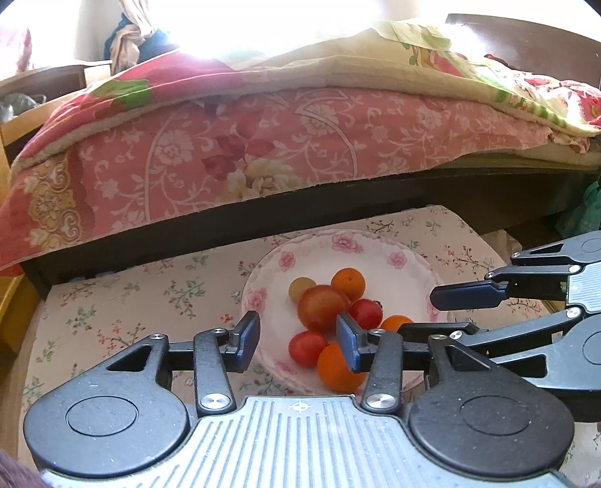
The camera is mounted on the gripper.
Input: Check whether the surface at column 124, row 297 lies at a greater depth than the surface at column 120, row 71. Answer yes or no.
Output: no
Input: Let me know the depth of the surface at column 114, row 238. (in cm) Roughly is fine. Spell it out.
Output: twenty-eight centimetres
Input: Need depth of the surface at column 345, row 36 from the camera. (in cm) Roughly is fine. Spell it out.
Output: thirty centimetres
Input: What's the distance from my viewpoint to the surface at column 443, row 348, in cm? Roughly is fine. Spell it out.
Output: nine centimetres
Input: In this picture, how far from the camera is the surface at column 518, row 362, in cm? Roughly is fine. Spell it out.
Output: eight centimetres
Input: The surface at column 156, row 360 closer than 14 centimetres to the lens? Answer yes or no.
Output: yes
